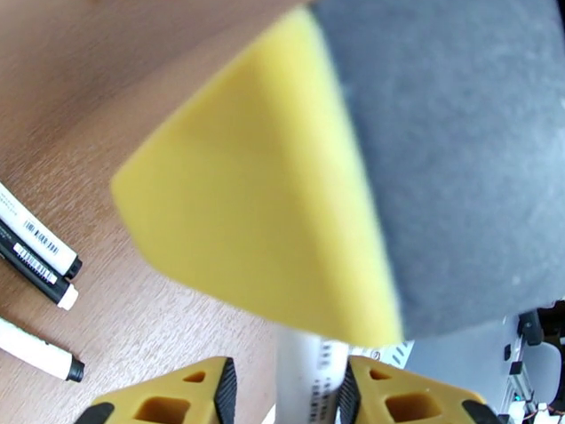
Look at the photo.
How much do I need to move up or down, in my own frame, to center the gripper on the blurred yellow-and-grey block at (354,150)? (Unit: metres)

0.073 meters up

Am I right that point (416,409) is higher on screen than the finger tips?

no

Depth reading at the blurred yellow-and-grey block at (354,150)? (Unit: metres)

0.031 meters

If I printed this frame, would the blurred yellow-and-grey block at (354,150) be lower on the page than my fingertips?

no

